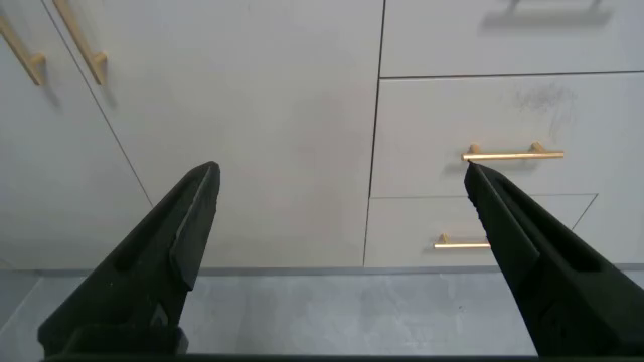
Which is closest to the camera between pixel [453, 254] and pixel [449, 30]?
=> pixel [449, 30]
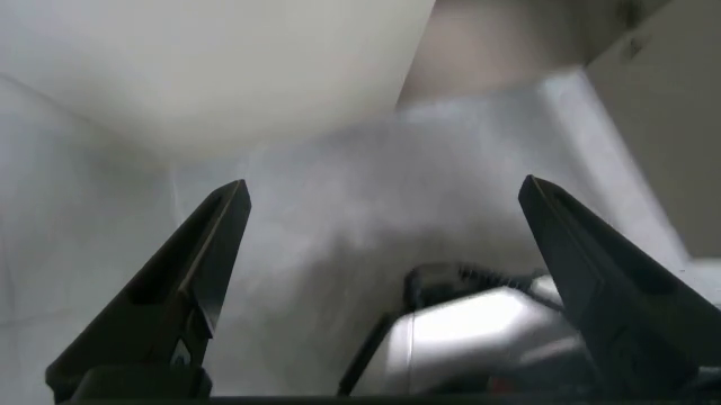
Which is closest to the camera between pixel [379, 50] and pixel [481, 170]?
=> pixel [379, 50]
